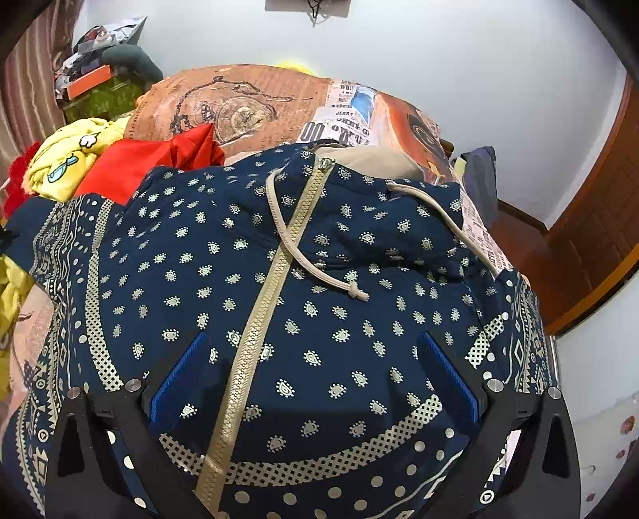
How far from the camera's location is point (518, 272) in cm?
19.8

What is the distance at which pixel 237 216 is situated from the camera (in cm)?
20.3

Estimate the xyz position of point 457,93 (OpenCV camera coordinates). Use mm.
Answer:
(779, -913, 905)

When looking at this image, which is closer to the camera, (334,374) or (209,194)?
(334,374)

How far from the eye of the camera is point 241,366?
139mm

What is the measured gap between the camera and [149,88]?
1034 millimetres

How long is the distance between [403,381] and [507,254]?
147.4 cm

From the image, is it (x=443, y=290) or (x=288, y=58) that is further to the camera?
(x=288, y=58)

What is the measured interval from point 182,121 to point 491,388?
573mm

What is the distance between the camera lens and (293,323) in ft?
0.546

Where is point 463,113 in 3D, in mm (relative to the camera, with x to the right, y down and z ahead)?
(846, -837, 985)

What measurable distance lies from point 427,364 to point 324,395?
0.070 m

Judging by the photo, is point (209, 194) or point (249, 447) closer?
point (249, 447)

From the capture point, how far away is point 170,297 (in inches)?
6.37

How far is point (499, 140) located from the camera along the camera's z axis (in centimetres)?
102.2

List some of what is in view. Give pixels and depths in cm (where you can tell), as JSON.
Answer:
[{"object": "orange printed bedspread", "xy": [255, 107], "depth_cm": 44.3}, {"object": "wooden door", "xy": [599, 223]}, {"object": "large navy patterned zip hoodie", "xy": [319, 303], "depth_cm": 18.1}, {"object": "red cloth", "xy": [151, 159], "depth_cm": 31.5}]

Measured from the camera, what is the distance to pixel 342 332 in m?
0.168

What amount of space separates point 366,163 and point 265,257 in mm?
135
